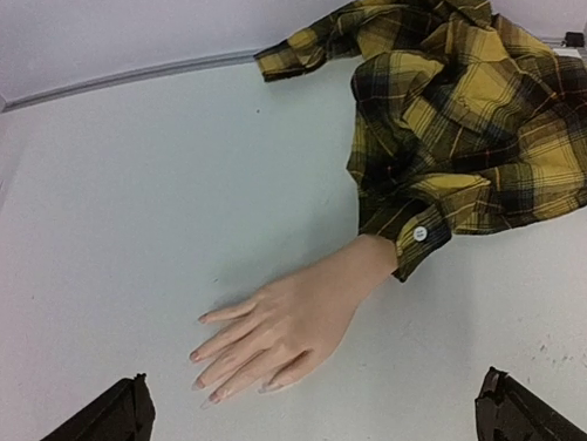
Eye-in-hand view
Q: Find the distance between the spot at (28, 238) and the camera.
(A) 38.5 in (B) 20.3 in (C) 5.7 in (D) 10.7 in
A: (B) 20.3 in
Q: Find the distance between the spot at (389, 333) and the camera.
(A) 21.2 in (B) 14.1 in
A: (B) 14.1 in
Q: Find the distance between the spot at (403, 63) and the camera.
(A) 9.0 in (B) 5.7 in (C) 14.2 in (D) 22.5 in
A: (C) 14.2 in
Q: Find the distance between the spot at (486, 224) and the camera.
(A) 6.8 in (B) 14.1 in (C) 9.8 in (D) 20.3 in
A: (B) 14.1 in
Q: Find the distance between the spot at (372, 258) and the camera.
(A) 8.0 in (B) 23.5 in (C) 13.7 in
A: (C) 13.7 in
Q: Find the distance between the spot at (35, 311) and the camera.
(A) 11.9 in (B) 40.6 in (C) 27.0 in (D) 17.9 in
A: (D) 17.9 in
